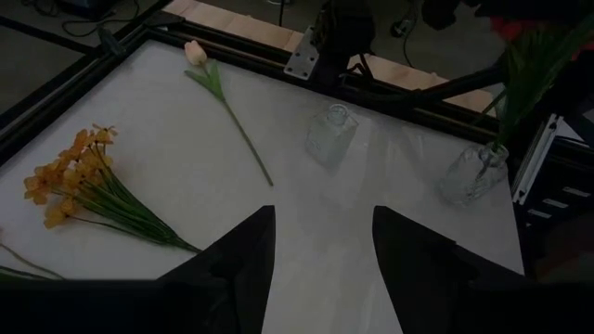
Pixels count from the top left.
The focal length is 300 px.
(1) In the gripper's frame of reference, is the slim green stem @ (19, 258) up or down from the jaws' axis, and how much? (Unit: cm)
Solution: 15.1 cm down
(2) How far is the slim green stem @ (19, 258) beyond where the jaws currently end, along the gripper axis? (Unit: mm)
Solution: approx. 180 mm
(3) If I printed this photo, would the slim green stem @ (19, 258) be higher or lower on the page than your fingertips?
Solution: lower
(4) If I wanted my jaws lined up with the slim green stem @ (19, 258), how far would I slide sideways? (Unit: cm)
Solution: 32.2 cm left
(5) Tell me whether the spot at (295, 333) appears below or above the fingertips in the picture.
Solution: below
